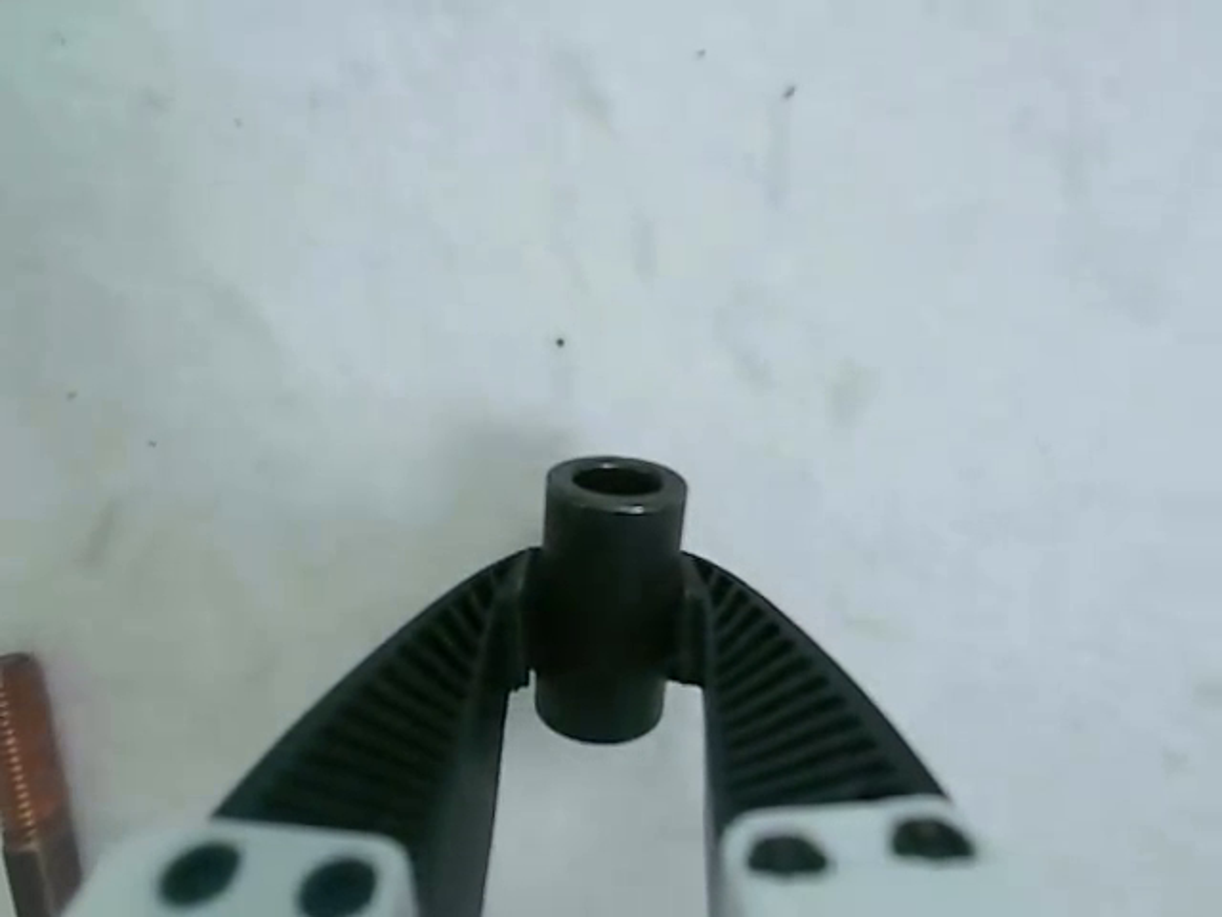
**Question:** Does a 0.4 inches opening suffice to grasp the black sleeve at (613, 575) across its width? Write 1 for yes and 0 for no.
**Answer:** 0

